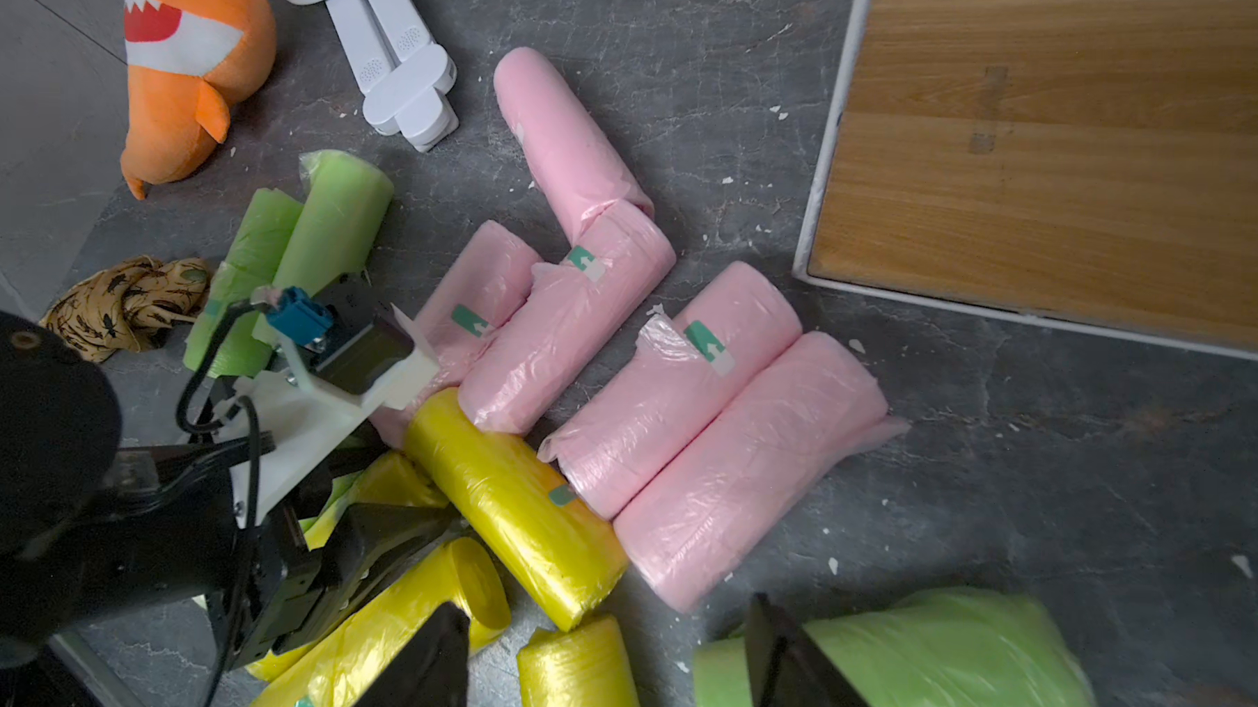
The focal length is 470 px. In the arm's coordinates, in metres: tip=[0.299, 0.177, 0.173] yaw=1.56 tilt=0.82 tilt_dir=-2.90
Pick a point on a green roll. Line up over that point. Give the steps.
Green roll: pixel (962, 666)
Where the gripper would land: (688, 570)
Gap right in the image ≈ 0.100 m
Gap up in the image ≈ -0.028 m
Image right, in the arm's axes = (cos(yaw), sin(yaw)) = (cos(1.56), sin(1.56)) = (0.011, 1.000)
Image up, in the arm's axes = (-sin(yaw), cos(yaw)) = (-1.000, 0.011)
Move = gap right * image right + gap up * image up = 0.100 * (0.011, 1.000) + (-0.028) * (-1.000, 0.011) = (0.029, 0.100) m
Goal = tip + move = (0.299, 0.177) + (0.029, 0.100) = (0.328, 0.277) m
Length of the move = sqrt(0.029^2 + 0.100^2) = 0.104 m
Lined up before the move (within 0.02 m)? 0.104 >= 0.02, so no
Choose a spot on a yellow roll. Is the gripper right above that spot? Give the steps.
Yellow roll: pixel (553, 542)
Where the gripper would land: (688, 570)
Gap right in the image ≈ -0.062 m
Gap up in the image ≈ 0.010 m
Image right, in the arm's axes = (cos(yaw), sin(yaw)) = (cos(1.56), sin(1.56)) = (0.011, 1.000)
Image up, in the arm's axes = (-sin(yaw), cos(yaw)) = (-1.000, 0.011)
Move = gap right * image right + gap up * image up = -0.062 * (0.011, 1.000) + 0.010 * (-1.000, 0.011) = (-0.011, -0.062) m
Goal = tip + move = (0.299, 0.177) + (-0.011, -0.062) = (0.288, 0.115) m
Length of the move = sqrt((-0.011)^2 + (-0.062)^2) = 0.063 m
Lined up (within 0.02 m)? 0.063 >= 0.02, so no
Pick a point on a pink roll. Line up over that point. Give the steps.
Pink roll: pixel (804, 417)
Where the gripper would land: (688, 570)
Gap right in the image ≈ 0.053 m
Gap up in the image ≈ 0.060 m
Image right, in the arm's axes = (cos(yaw), sin(yaw)) = (cos(1.56), sin(1.56)) = (0.011, 1.000)
Image up, in the arm's axes = (-sin(yaw), cos(yaw)) = (-1.000, 0.011)
Move = gap right * image right + gap up * image up = 0.053 * (0.011, 1.000) + 0.060 * (-1.000, 0.011) = (-0.059, 0.054) m
Goal = tip + move = (0.299, 0.177) + (-0.059, 0.054) = (0.240, 0.231) m
Length of the move = sqrt((-0.059)^2 + 0.054^2) = 0.080 m
Lined up before the move (within 0.02 m)? 0.080 >= 0.02, so no
